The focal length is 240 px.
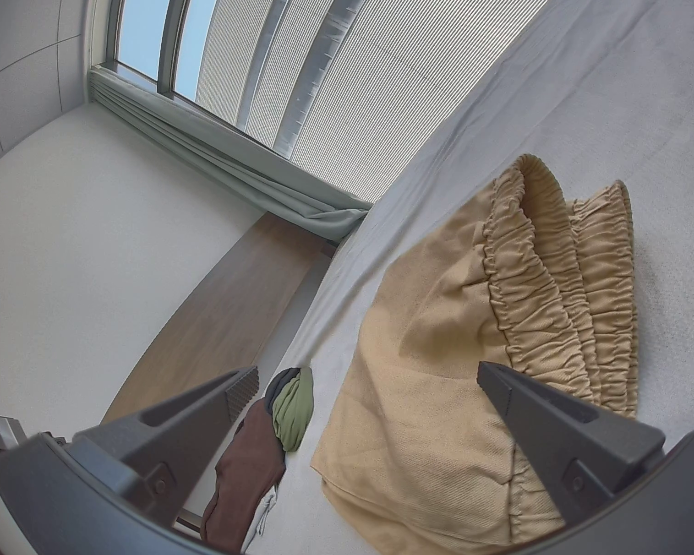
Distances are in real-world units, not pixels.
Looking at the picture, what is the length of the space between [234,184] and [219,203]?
0.179 metres

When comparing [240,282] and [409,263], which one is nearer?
[409,263]

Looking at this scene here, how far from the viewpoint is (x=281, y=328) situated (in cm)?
105.6

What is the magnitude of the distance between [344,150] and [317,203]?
0.971ft

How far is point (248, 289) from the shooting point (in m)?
1.065

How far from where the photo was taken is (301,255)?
50.01 inches

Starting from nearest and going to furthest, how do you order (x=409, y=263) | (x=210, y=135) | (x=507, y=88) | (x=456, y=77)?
(x=409, y=263)
(x=507, y=88)
(x=456, y=77)
(x=210, y=135)

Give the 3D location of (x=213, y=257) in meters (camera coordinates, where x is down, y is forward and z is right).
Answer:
(-0.088, 1.100, -0.666)

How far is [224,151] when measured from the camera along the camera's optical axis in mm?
1085

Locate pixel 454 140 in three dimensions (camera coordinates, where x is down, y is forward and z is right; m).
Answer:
(-0.309, 0.451, 0.242)

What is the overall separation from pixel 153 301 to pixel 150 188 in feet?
2.364

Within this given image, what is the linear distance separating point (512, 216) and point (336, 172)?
1.166 meters

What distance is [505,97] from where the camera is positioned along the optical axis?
0.288m

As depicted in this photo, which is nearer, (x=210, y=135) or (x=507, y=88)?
(x=507, y=88)

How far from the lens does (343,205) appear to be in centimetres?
116.4

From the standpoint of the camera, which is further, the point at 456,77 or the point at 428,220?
the point at 456,77

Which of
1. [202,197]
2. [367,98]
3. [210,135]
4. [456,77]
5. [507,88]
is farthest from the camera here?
[202,197]

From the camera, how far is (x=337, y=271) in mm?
948

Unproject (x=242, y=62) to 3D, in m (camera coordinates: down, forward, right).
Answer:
(-1.046, 0.848, -0.552)

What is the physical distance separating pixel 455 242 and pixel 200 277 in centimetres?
115.3

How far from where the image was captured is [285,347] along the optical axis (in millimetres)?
1024

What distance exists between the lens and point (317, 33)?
69.1cm

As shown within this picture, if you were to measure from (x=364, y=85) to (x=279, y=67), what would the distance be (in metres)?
0.433
